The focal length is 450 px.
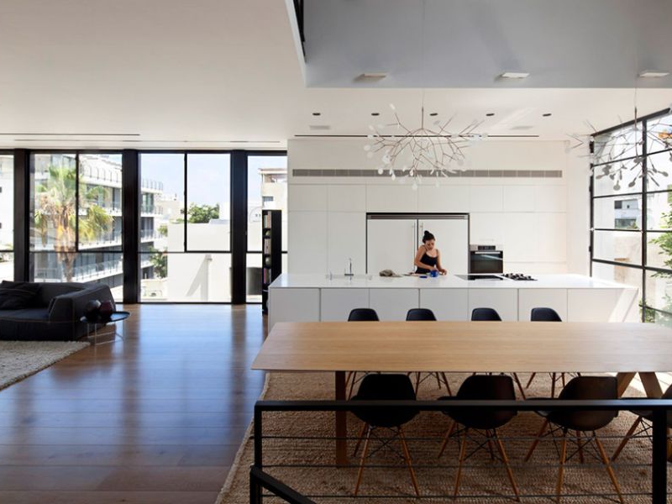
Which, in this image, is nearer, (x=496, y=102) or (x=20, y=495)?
(x=20, y=495)

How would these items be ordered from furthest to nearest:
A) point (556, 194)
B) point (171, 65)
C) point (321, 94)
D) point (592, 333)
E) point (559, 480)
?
point (556, 194), point (321, 94), point (171, 65), point (592, 333), point (559, 480)

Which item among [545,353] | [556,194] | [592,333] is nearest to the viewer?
[545,353]

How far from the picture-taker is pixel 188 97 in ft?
17.8

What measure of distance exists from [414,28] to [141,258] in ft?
22.6

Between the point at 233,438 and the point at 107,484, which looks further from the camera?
the point at 233,438

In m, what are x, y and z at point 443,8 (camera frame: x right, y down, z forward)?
(1.19, -2.69, 5.01)

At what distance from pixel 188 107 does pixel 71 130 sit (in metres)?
2.77

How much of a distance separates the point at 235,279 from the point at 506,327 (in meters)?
6.29

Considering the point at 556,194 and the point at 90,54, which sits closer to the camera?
the point at 90,54

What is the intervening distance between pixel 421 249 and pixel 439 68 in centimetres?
256

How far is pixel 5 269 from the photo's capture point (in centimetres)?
930

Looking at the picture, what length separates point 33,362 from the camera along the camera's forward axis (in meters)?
5.30

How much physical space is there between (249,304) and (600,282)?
20.3 feet

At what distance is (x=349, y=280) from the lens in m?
5.85

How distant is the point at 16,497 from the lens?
2.72 m

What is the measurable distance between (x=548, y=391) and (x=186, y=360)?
13.1ft

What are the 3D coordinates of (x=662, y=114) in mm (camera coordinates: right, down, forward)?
(4207, -1770, 5821)

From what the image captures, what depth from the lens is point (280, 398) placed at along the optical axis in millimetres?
4285

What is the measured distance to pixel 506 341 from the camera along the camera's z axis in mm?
3389

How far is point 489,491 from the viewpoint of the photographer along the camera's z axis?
276 cm

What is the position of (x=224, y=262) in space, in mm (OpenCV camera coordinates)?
(-2256, 213, 9220)

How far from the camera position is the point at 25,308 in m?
6.91
